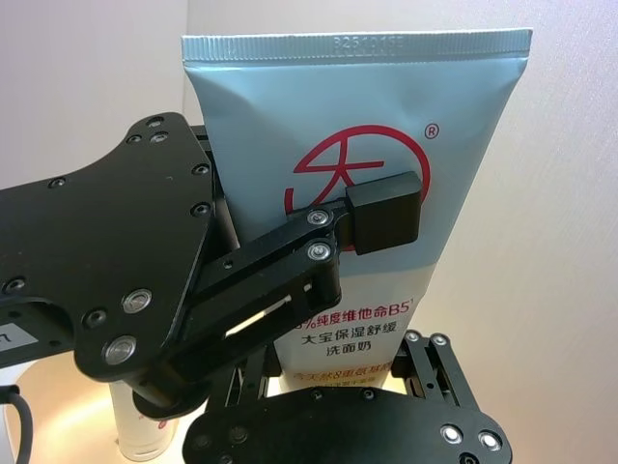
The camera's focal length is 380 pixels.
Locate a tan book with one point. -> not in the image
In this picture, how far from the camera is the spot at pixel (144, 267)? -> roughly 8.2 centimetres
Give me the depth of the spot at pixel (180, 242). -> roughly 8.5 centimetres
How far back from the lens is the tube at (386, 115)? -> roughly 8.6 centimetres
